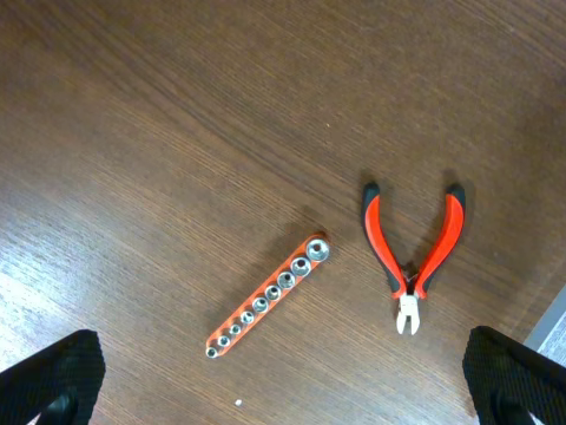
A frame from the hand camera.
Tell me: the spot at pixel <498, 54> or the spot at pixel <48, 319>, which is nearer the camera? The spot at pixel <498, 54>.
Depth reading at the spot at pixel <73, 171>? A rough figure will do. 29 centimetres.
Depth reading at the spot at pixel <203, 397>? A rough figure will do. 30 centimetres.
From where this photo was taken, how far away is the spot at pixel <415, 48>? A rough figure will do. 27 centimetres.
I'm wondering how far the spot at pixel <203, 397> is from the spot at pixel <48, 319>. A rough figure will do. 14 centimetres.
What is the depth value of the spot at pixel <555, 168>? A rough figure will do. 26 centimetres.
